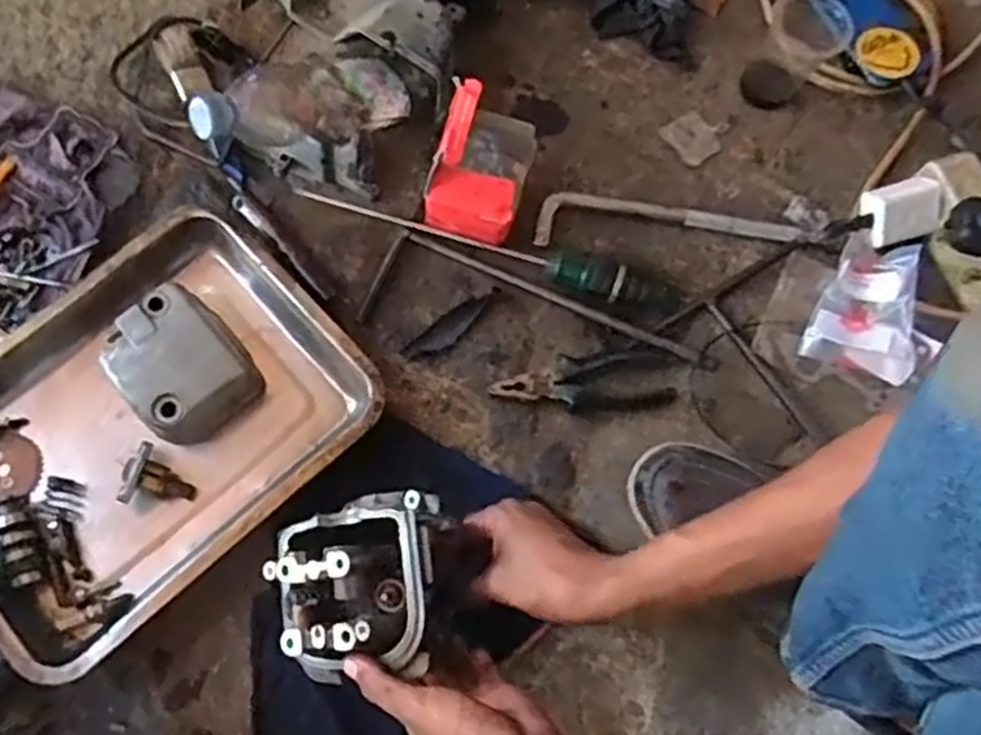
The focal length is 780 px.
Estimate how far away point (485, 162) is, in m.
0.626
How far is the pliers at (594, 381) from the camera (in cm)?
67.7
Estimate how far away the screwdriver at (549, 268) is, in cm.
70.1
